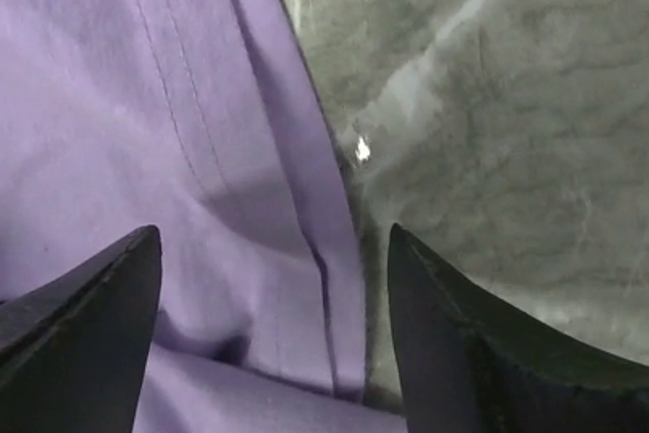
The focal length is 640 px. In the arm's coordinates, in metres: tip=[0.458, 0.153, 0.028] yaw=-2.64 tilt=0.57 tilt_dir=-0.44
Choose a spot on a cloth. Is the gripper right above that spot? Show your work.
Cloth: pixel (57, 67)
Spot straight below the gripper: (286, 224)
Error right in the image ≈ -0.060 m
Error up in the image ≈ 0.035 m
Image right, in the arm's axes = (cos(yaw), sin(yaw)) = (cos(-2.64), sin(-2.64)) = (-0.877, -0.481)
Image up, in the arm's axes = (-sin(yaw), cos(yaw)) = (0.481, -0.877)
Move = error right · image right + error up · image up = -0.060 · (-0.877, -0.481) + 0.035 · (0.481, -0.877) = (0.069, -0.002) m
New position = tip + move = (0.458, 0.153) + (0.069, -0.002) = (0.527, 0.151) m
Distance to move = √(0.069² + (-0.002)²) = 0.069 m
Lined up (within 0.02 m)? 0.069 ≥ 0.02, so no
